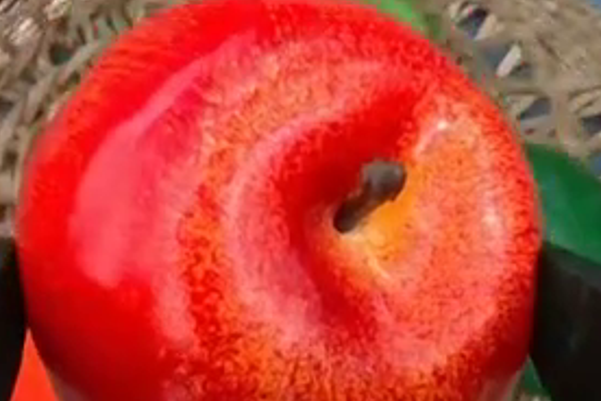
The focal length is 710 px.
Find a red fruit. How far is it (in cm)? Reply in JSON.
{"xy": [281, 351], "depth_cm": 8.6}
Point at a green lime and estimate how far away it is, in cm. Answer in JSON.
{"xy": [586, 225], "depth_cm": 20.5}
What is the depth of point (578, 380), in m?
0.091
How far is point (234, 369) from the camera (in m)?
0.085
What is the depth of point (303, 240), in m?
0.091
